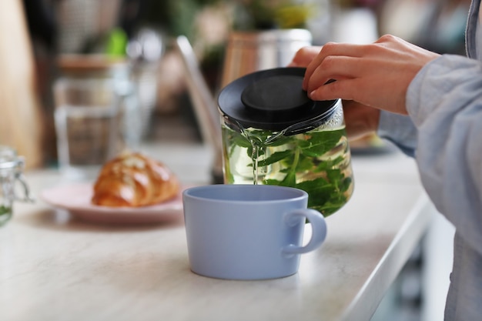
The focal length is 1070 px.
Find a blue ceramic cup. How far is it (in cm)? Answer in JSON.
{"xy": [249, 229], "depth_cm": 91.4}
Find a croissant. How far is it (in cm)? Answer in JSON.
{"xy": [134, 182], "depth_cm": 119.7}
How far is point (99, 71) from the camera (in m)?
1.59
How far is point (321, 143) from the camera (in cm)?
101.6
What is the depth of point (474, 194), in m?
0.88
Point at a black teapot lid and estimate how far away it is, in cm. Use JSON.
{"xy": [272, 99], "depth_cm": 101.7}
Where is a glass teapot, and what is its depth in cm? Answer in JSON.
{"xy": [286, 137], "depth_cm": 99.5}
